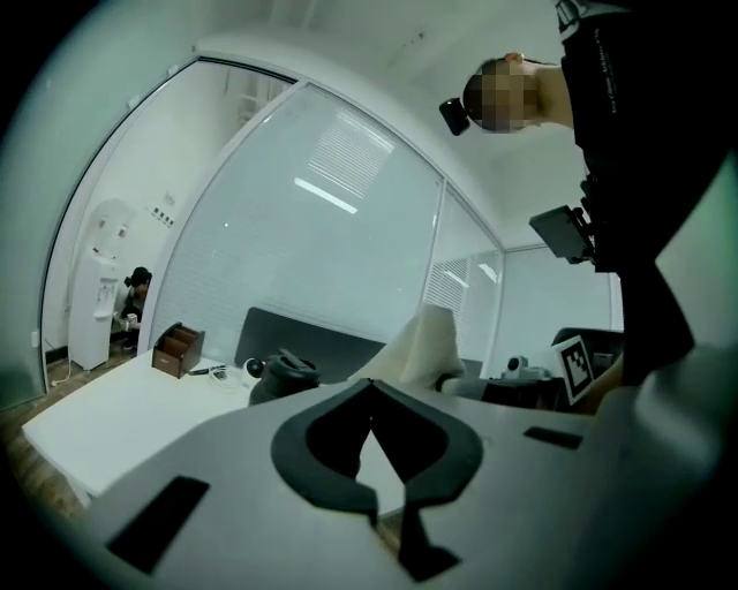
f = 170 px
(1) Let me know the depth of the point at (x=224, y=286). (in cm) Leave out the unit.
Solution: 55.6
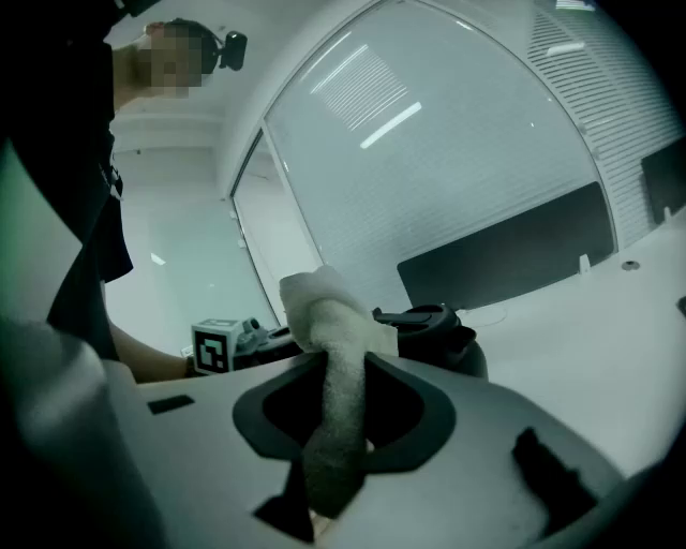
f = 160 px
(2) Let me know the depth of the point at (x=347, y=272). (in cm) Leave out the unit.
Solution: 79.3
